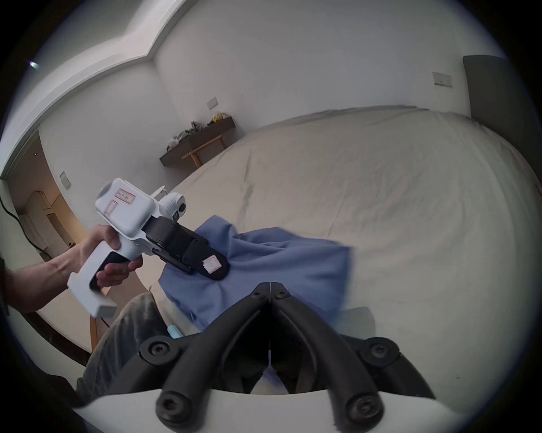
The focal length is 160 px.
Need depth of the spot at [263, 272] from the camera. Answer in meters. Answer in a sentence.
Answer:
The spot at [263, 272] sits 0.194 m from the camera.
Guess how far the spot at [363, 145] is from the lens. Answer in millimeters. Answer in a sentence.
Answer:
The spot at [363, 145] sits 398 mm from the camera.
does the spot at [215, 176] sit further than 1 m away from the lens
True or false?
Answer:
false
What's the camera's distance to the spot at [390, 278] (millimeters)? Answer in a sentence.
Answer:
The range from the camera to the spot at [390, 278] is 139 mm.
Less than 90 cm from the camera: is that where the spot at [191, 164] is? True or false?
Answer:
false
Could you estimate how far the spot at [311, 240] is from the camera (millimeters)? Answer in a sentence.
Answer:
The depth of the spot at [311, 240] is 221 mm.
